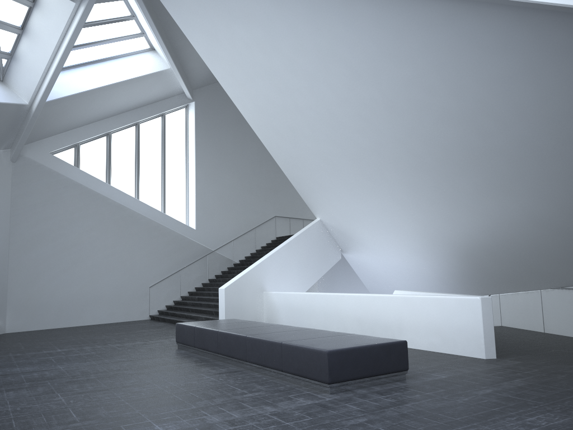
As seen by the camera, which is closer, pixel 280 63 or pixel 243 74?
pixel 280 63

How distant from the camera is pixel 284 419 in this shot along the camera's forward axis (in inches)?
216

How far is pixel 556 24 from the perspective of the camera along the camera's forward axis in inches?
258

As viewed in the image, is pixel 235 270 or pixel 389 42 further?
pixel 235 270

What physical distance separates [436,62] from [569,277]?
6107 mm

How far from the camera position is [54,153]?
59.6 ft

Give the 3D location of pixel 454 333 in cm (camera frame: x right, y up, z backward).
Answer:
(318, -224, -941)

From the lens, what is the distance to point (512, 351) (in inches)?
376

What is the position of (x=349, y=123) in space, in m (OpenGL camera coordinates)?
(1.53, 2.22, -12.03)

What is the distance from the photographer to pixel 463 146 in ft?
32.5

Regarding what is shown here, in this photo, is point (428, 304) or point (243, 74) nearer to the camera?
point (428, 304)

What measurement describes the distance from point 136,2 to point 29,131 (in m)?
5.28

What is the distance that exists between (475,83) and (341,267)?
1856 cm

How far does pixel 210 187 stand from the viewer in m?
22.8

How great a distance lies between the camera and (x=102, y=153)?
1962 centimetres

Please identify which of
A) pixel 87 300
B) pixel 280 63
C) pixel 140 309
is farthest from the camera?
pixel 140 309

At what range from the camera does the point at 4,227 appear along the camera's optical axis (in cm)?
1598

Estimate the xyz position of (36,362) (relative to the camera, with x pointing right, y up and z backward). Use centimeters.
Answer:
(-497, -293, -986)

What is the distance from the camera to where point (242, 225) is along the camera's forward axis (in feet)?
78.9

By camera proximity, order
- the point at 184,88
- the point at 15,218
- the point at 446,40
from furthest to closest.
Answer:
1. the point at 184,88
2. the point at 15,218
3. the point at 446,40

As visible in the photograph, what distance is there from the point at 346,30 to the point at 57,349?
9.63 m

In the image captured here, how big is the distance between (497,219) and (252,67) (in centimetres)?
711

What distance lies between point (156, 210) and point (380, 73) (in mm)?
13218
